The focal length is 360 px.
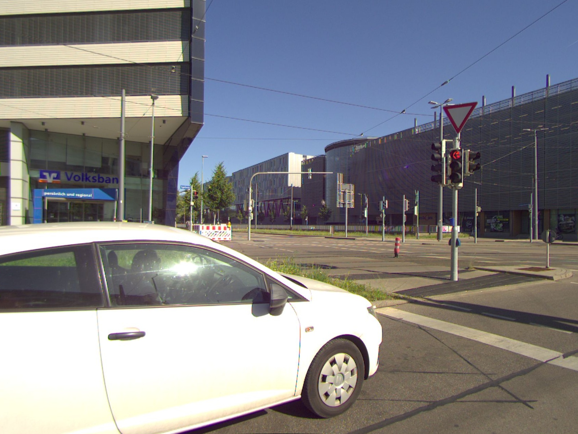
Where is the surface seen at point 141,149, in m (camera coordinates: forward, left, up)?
(32.91, 13.80, 6.02)

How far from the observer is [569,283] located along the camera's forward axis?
28.3ft

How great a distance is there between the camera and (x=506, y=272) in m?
10.1

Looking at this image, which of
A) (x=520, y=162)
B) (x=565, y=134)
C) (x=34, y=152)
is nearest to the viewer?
(x=34, y=152)

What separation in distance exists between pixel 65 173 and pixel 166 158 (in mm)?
8250

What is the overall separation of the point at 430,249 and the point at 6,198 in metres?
32.1

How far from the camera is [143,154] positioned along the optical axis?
33051mm

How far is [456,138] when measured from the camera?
9.21 m

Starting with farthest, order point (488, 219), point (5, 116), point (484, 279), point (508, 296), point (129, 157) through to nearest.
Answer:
point (488, 219) > point (129, 157) > point (5, 116) > point (484, 279) > point (508, 296)

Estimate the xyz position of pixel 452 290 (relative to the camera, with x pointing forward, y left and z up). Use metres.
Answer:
(7.51, -3.43, -1.48)

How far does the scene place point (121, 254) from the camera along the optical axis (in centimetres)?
227

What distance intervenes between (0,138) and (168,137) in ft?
41.6

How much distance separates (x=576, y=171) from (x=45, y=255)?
6890 cm

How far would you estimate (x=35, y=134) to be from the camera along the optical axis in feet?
94.9

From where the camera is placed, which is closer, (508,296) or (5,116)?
(508,296)

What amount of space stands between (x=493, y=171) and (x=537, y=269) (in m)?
63.8

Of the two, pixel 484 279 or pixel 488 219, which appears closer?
pixel 484 279

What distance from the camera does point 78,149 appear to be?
30.4 m

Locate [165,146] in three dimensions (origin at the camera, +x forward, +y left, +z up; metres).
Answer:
(33.98, 11.86, 6.52)

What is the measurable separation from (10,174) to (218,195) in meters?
16.7

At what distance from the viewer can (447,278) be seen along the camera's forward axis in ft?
29.0

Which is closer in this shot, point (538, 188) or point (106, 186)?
point (106, 186)

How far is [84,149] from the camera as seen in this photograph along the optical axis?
101ft
